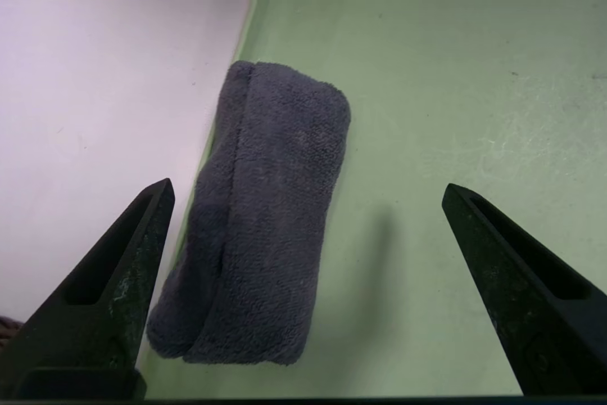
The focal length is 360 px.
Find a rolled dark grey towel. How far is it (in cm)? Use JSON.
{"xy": [267, 214], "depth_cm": 12.7}
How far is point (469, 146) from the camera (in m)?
0.163
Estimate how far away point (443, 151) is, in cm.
16.5
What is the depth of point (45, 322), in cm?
6.9
